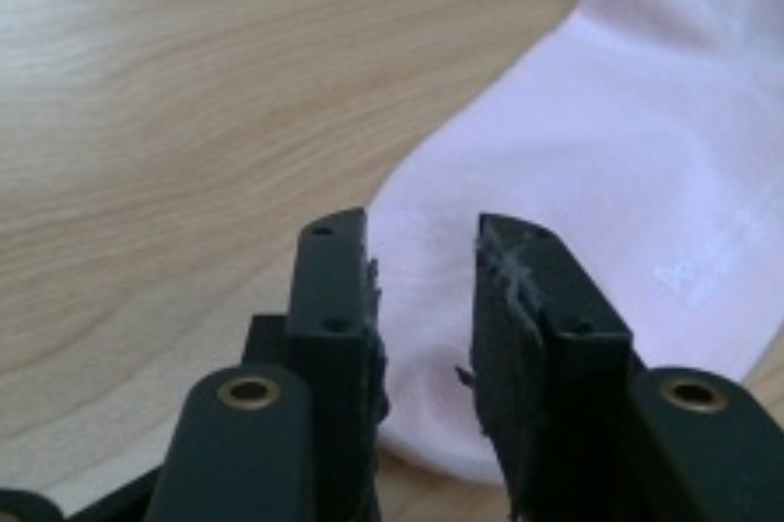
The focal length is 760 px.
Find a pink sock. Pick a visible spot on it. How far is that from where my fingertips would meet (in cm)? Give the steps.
Where the fingertips would meet: pixel (411, 317), depth ≈ 11.4 cm
Pink sock: pixel (684, 134), depth ≈ 17.6 cm
Forward = object depth - fingertip depth = 17.6 - 11.4 = 6.2 cm
Right of the fingertips ≈ 6.9 cm
Down from the fingertips ≈ -3.8 cm
Total distance = √(forward² + right² + down²) = √(6.2² + 6.9² + (-3.8)²) = 10.0 cm
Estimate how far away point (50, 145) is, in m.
0.136
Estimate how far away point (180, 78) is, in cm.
15.3
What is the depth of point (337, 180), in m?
0.147
